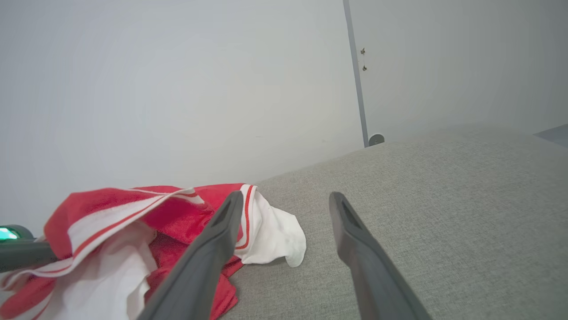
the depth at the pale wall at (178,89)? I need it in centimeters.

The depth is 47.3 cm.

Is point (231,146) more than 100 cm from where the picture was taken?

No

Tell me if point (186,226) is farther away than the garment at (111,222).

Yes

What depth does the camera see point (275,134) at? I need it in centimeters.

Around 52.9 cm.

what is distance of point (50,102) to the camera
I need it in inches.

That's 18.2 in.

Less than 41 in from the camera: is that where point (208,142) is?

Yes

